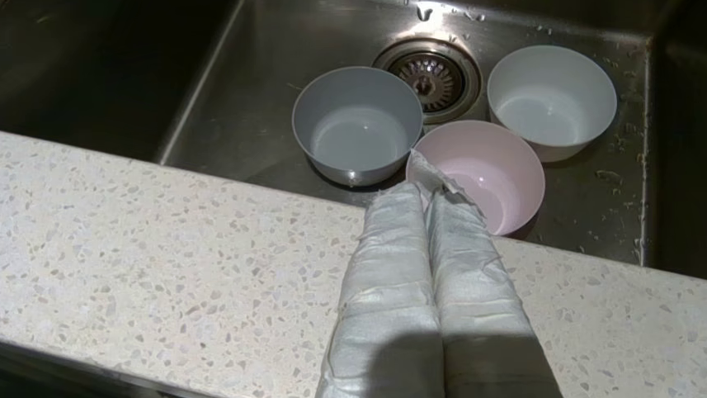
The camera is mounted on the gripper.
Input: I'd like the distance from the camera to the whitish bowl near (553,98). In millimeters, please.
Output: 537
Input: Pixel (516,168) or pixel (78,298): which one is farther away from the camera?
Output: pixel (516,168)
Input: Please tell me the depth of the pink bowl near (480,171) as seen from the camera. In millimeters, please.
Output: 490
